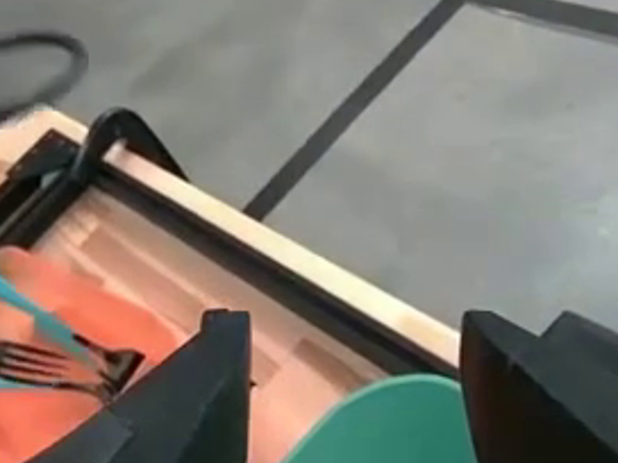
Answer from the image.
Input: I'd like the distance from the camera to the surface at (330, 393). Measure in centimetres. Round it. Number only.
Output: 44
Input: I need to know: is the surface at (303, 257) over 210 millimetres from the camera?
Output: Yes
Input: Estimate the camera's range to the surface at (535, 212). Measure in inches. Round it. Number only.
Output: 58
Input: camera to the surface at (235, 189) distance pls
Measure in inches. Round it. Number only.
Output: 72
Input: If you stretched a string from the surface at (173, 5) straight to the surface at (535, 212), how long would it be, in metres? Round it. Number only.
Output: 1.54
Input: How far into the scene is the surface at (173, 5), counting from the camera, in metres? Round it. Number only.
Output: 2.49
